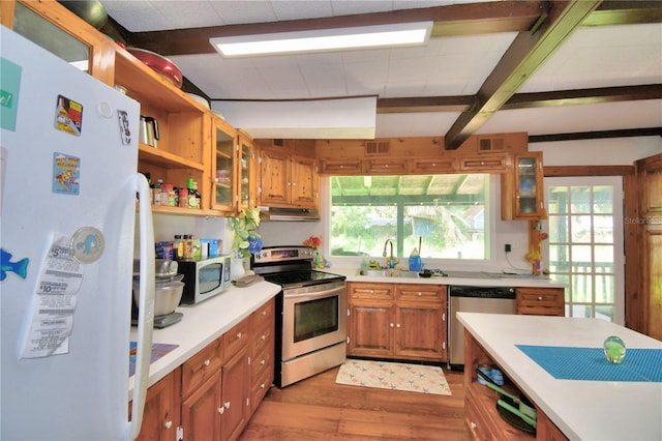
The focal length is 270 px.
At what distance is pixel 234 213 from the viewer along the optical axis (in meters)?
2.43

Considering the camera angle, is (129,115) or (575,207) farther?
(575,207)

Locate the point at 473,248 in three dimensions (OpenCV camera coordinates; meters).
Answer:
(1.80, 0.36, 3.45)

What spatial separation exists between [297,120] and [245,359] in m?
1.92

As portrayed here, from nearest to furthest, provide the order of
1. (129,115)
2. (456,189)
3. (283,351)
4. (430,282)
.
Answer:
(129,115), (283,351), (430,282), (456,189)

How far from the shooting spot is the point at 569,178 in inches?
128

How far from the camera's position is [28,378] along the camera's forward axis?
54 cm

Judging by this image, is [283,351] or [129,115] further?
[283,351]

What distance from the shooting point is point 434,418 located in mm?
2061

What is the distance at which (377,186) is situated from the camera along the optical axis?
369 centimetres

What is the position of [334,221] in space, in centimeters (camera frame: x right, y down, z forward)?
(5, 1, 373)

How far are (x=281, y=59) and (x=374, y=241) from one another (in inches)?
97.0

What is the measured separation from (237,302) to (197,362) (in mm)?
607

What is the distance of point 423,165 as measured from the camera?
3.28 m

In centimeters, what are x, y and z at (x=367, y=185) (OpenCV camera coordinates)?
(50, -47, 369)

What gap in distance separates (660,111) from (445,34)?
283 cm

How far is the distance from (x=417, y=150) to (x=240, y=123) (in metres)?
2.05

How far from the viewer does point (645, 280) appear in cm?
301

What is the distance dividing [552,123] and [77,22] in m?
3.82

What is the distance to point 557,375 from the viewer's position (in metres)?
1.06

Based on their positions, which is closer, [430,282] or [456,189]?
[430,282]

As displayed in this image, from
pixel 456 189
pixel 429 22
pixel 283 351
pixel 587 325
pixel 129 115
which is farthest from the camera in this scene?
pixel 456 189

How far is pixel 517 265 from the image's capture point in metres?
3.27
